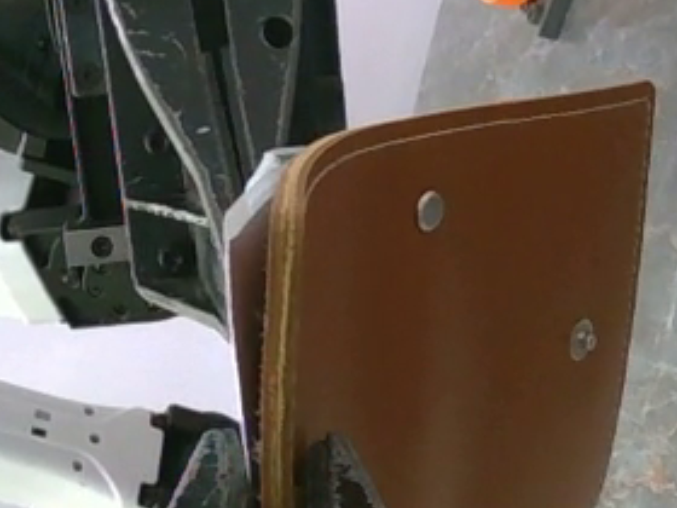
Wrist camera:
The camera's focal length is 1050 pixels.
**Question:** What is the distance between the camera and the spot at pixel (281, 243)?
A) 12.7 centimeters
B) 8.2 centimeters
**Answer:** A

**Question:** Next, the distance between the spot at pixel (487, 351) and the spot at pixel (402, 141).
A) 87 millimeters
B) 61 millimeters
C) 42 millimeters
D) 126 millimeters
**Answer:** C

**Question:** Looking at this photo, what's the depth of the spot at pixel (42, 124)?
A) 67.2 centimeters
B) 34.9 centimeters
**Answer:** B

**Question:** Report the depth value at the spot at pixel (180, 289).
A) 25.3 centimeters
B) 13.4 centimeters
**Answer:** A

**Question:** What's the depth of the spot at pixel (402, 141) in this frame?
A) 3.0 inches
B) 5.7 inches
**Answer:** B

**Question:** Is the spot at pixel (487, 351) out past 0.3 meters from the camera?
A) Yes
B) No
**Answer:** B

